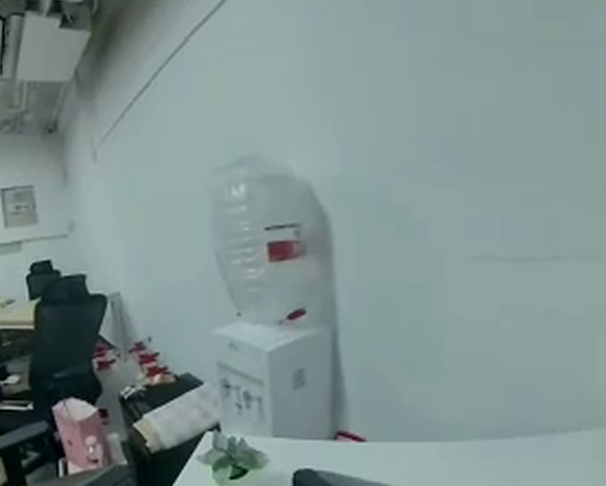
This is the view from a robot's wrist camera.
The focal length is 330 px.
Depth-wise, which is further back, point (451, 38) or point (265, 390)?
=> Point (265, 390) is more distant.
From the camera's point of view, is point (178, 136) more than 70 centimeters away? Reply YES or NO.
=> YES
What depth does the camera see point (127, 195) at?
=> 219.7 centimeters or so.
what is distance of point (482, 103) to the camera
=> Estimated at 72.4 centimeters.
